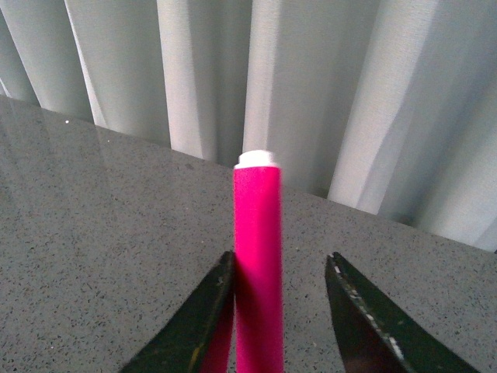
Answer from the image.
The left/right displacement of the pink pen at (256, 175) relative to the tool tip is 6 mm left.
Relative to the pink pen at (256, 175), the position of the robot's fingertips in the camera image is lower.
